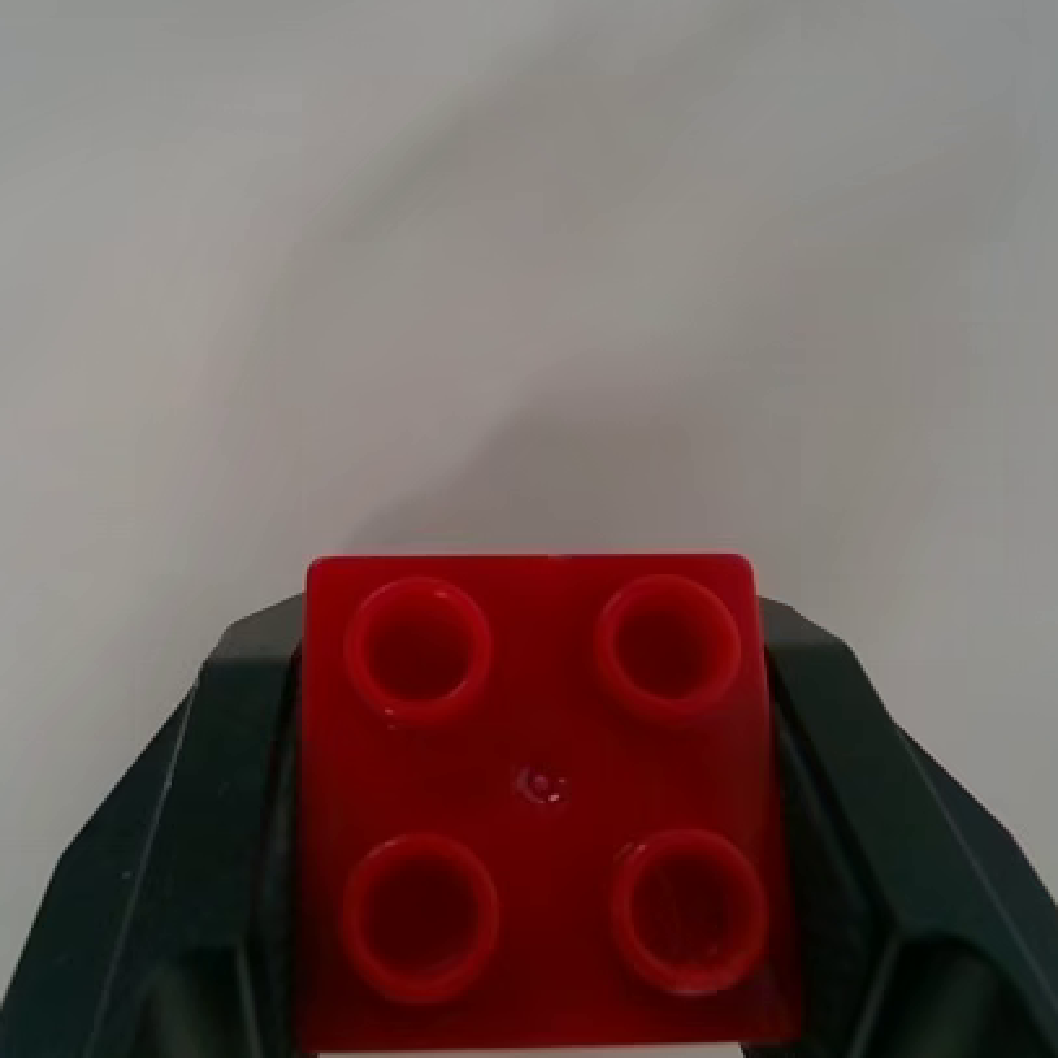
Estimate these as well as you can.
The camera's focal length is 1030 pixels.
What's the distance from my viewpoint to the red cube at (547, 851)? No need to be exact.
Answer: Approximately 7cm.
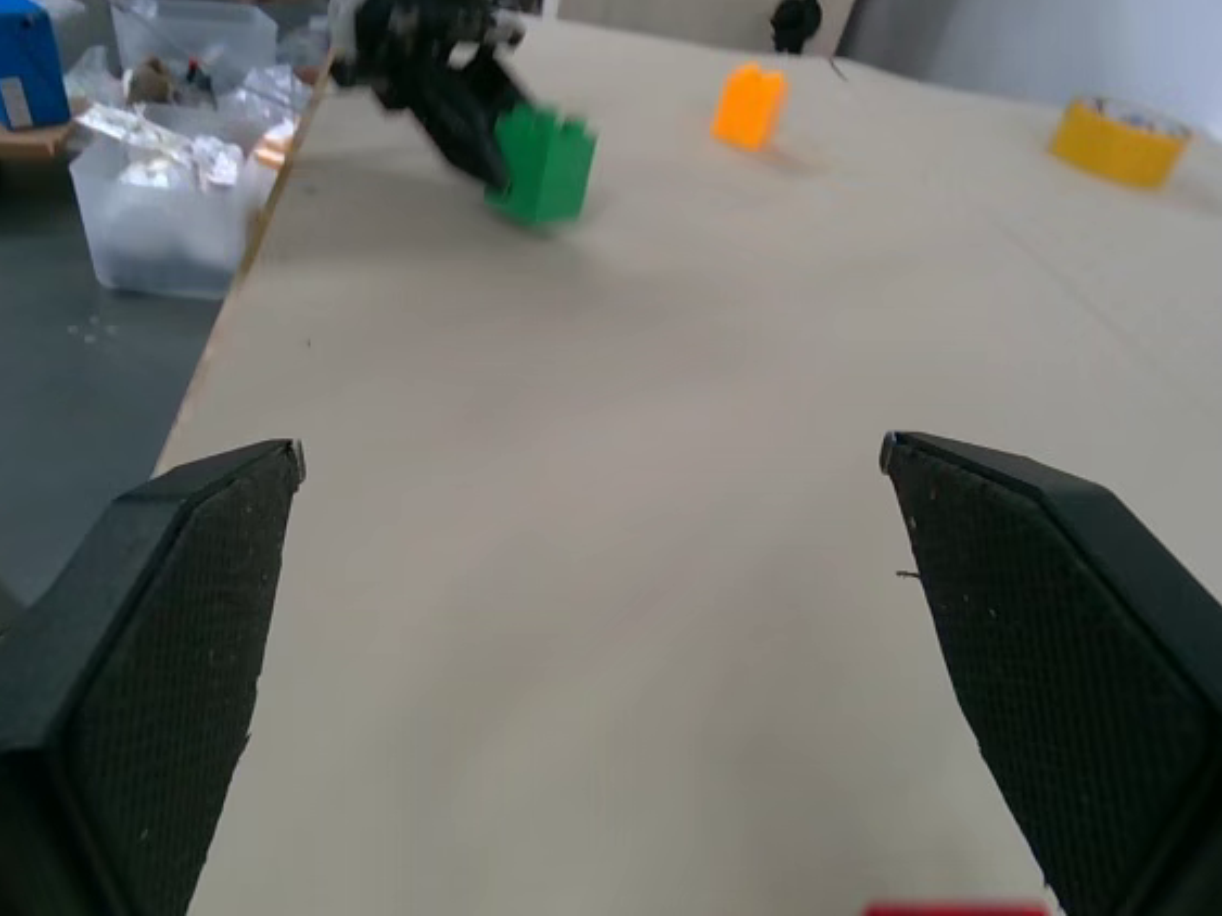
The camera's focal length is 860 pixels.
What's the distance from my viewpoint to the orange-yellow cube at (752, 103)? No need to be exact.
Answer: Approximately 53cm.
